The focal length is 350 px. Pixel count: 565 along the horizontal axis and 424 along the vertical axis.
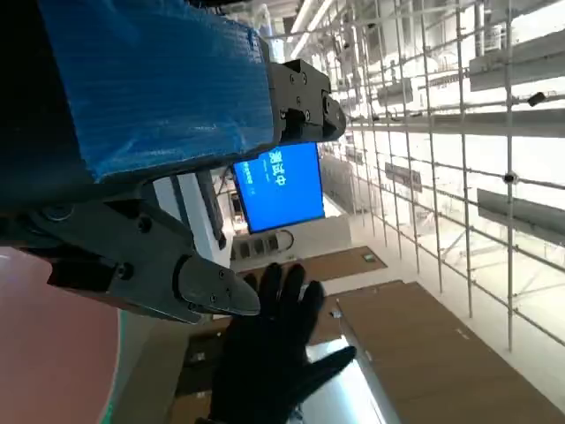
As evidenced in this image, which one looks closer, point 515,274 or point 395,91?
point 515,274

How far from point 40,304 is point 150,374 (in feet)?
8.524

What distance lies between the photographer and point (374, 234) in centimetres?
545.9

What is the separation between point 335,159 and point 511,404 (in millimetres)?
4298

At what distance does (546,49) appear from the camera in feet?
7.302

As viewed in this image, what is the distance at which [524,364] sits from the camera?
2548 mm

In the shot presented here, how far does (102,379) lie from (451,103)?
149.30 inches

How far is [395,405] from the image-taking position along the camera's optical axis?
2.288 m

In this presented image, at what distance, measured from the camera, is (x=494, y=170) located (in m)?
2.991

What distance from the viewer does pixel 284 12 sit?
4.598 metres

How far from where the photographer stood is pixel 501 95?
2745mm

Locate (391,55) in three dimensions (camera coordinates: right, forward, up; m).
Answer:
(1.355, 4.232, 1.957)

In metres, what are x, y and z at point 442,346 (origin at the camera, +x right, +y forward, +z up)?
(1.290, 2.749, -1.059)

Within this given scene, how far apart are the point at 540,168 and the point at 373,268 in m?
2.303

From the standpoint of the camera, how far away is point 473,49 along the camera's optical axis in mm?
2954

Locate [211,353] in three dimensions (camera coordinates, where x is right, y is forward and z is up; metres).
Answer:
(-0.615, 3.033, -1.226)

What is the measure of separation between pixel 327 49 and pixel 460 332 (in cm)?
446.7

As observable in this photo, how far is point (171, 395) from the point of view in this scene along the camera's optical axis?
2498 millimetres

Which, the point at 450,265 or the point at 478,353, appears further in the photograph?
the point at 450,265

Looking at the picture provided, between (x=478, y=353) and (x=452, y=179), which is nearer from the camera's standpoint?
(x=478, y=353)

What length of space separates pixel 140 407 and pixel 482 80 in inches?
140.19
